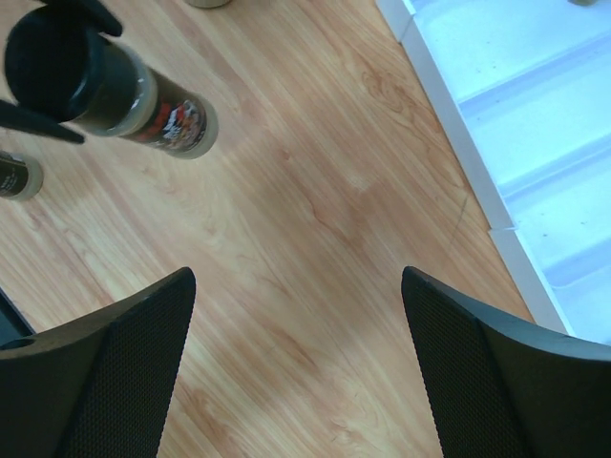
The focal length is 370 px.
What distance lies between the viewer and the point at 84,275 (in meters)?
0.313

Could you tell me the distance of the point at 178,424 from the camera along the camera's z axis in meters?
0.309

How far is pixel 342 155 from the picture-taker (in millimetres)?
317

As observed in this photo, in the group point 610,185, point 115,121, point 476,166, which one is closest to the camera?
point 115,121

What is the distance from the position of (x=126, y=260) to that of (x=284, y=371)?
0.164 m

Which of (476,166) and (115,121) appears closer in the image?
(115,121)

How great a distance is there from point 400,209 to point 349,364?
0.138 meters

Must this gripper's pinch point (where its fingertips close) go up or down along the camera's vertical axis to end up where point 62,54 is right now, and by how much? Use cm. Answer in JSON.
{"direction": "up", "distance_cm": 8.0}

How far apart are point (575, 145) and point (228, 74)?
30.3 cm

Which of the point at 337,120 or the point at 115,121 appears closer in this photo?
the point at 115,121

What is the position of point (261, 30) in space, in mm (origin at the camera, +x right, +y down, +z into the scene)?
(-35, -172, 320)

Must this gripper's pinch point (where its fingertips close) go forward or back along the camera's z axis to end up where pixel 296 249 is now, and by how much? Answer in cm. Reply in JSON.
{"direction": "forward", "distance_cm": 16.5}

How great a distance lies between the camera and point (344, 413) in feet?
1.015

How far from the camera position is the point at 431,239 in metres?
0.314

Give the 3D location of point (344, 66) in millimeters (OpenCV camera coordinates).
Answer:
(37, -139, 319)

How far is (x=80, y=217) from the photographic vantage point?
31.4cm

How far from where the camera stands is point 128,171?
0.316m

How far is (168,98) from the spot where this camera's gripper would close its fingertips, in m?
0.102

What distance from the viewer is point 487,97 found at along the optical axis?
12.32 inches

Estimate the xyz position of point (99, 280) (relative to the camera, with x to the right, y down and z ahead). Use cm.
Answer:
(-17.2, 4.5, 31.3)

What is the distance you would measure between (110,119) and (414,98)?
0.837 feet

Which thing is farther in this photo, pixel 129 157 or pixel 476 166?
pixel 129 157

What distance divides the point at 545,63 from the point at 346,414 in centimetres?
34.5

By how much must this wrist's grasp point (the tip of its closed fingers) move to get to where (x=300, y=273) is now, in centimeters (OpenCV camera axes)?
(0.0, 1.9, 16.4)

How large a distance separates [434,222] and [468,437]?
0.791 feet

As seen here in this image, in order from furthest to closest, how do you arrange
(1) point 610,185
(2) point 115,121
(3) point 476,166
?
(1) point 610,185 → (3) point 476,166 → (2) point 115,121

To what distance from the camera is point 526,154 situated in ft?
1.022
